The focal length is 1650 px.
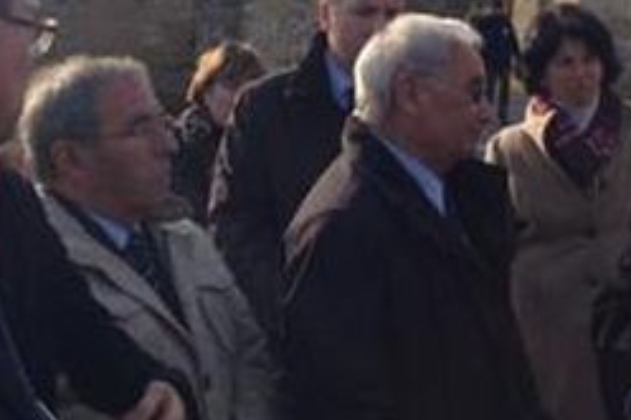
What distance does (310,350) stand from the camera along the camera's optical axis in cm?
388

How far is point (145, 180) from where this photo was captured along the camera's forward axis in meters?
3.93

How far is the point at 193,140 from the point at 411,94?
9.39 feet

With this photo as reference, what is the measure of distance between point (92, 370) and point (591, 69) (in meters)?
2.78

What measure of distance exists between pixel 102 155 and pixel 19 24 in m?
1.43

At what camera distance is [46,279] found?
3.20 m

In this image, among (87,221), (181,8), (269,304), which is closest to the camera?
(87,221)

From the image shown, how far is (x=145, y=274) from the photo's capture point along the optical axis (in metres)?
3.99

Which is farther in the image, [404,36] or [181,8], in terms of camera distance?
[181,8]

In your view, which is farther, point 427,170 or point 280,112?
point 280,112

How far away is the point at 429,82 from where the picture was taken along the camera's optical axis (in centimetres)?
411

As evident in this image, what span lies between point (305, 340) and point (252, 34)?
16046mm

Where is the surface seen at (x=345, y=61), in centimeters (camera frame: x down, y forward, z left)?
(-49, 546, -10)

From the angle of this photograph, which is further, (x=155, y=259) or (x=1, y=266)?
(x=155, y=259)

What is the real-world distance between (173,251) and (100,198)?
255 millimetres

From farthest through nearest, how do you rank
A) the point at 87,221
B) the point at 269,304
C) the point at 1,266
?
the point at 269,304
the point at 87,221
the point at 1,266

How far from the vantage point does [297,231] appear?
13.4 ft

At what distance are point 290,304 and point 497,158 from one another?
1.83 meters

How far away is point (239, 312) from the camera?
13.7 ft

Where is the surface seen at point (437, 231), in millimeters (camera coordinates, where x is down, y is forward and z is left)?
(52, 3951, -292)

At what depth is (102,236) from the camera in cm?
390

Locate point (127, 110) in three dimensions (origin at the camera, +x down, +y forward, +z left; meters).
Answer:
(-0.24, 3.97, 0.45)

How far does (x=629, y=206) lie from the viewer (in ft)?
17.5
